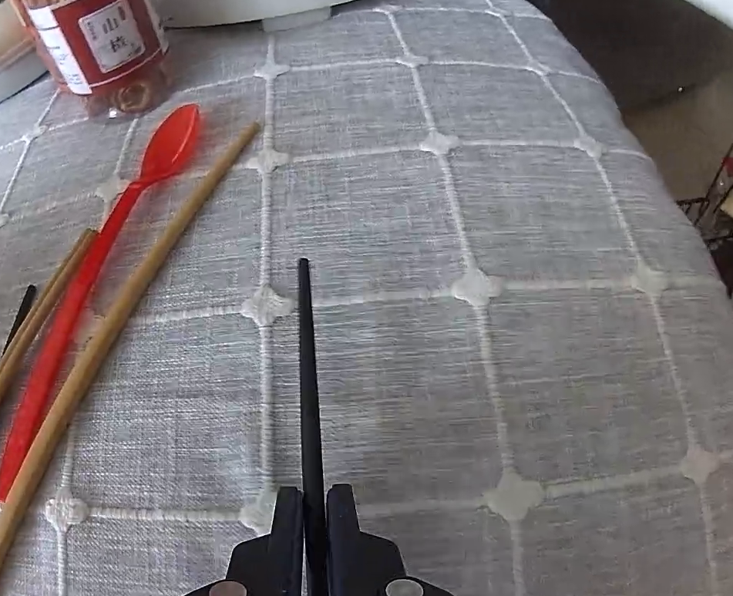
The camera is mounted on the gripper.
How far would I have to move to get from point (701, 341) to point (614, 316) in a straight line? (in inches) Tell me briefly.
Around 1.6 inches.
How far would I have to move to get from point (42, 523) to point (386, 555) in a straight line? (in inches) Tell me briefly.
Around 4.7 inches.
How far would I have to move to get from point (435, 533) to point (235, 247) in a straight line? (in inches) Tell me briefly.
Around 4.7 inches.
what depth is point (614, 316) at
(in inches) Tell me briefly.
Roughly 6.0 inches from the viewpoint.
